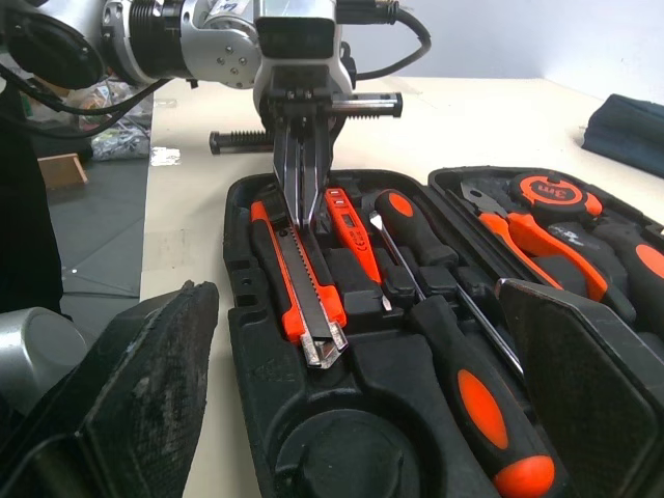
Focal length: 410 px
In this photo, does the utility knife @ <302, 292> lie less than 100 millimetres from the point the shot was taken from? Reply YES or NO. NO
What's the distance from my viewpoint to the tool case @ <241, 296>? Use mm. 191 millimetres
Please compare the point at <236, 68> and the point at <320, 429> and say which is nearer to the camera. the point at <320, 429>
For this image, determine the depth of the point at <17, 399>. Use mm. 305 millimetres
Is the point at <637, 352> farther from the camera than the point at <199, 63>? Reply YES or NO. NO
